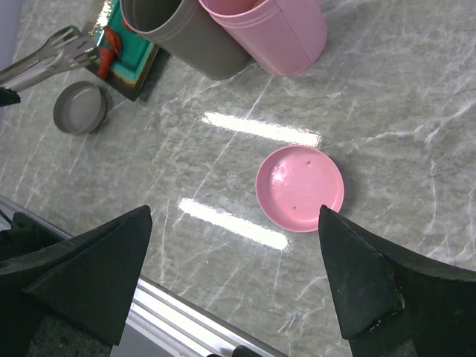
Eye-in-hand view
The lateral correction needed for the plate located at x=300, y=180 is to the right.
The fingertips would draw level with the plate located at x=300, y=180 after a forward move of 6.4 in.
